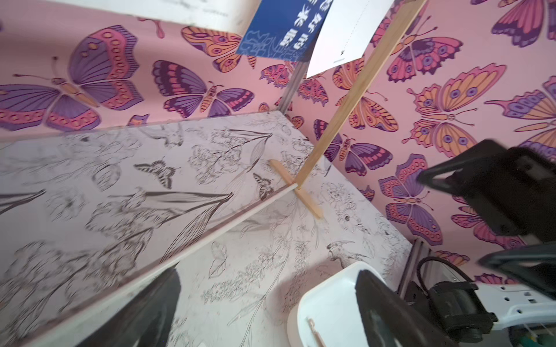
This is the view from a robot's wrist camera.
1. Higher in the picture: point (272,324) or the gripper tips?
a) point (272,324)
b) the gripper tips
b
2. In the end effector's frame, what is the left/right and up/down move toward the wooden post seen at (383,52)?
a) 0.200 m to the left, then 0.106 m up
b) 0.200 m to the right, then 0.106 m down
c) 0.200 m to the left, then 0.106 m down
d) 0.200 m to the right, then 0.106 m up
d
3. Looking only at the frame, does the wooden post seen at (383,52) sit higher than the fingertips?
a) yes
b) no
a
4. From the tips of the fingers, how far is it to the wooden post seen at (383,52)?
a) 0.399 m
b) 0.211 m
a
